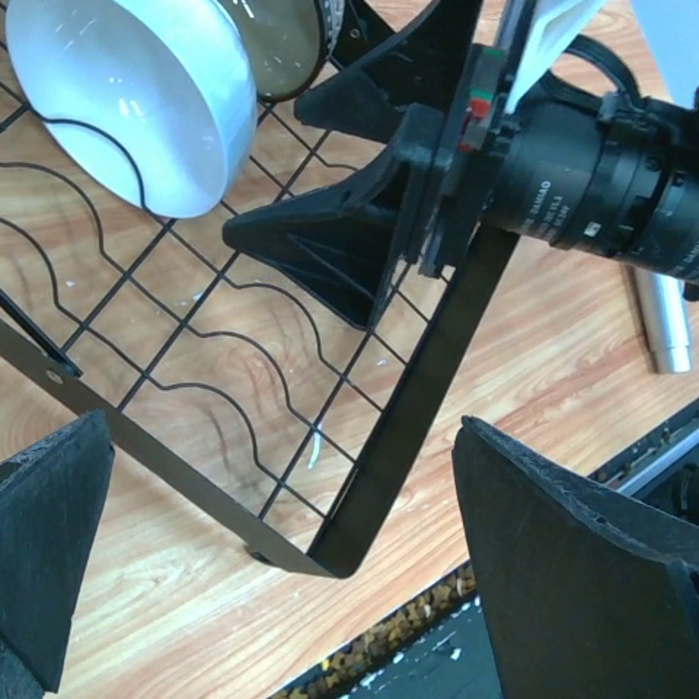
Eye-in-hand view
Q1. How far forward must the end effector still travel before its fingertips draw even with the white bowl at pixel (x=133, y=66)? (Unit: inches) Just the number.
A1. 8.9

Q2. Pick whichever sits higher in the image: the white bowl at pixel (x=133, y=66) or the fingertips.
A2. the white bowl at pixel (x=133, y=66)

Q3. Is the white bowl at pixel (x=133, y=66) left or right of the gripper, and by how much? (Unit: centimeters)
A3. 7.6 to the left

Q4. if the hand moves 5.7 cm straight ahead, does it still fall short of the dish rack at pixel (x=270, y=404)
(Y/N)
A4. Y

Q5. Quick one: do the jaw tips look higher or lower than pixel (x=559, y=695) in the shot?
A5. higher

